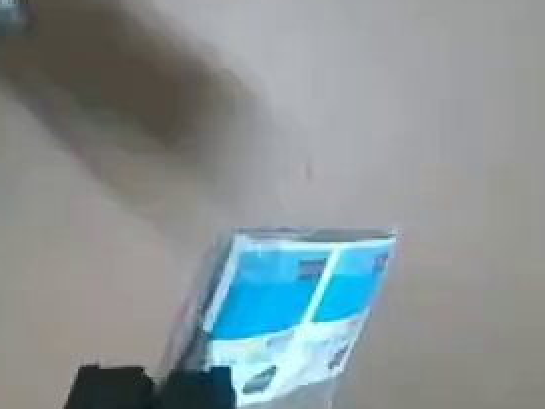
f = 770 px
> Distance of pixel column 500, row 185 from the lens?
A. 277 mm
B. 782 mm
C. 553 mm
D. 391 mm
D
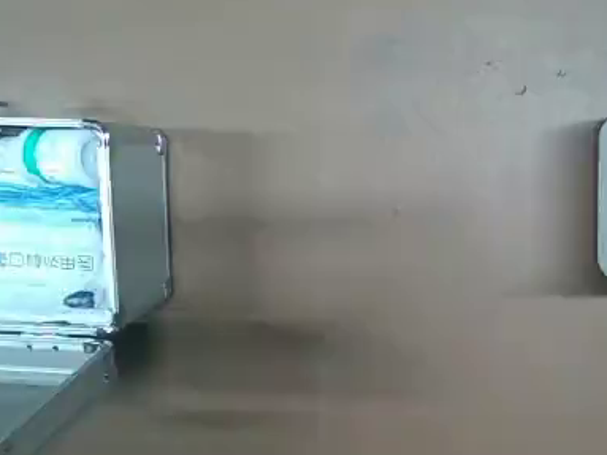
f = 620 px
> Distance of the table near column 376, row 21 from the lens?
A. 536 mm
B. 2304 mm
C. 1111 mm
A
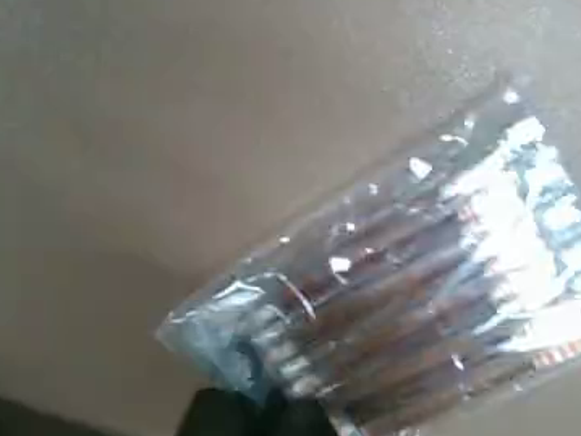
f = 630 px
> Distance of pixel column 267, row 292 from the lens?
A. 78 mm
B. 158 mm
B
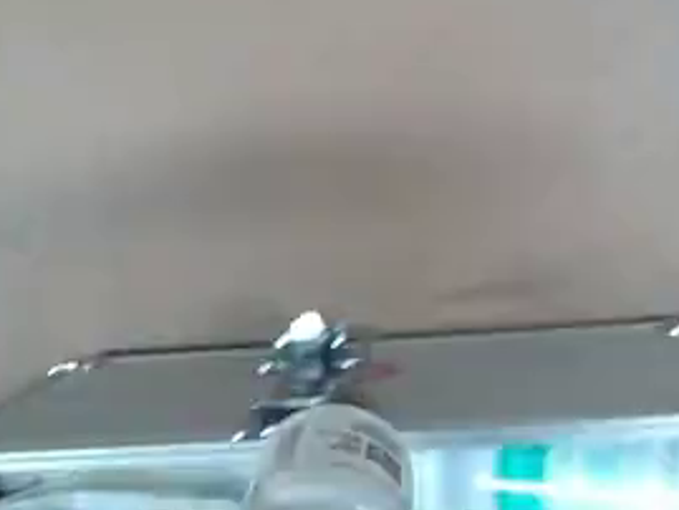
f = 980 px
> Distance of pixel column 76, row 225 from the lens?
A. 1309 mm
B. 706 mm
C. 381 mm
C
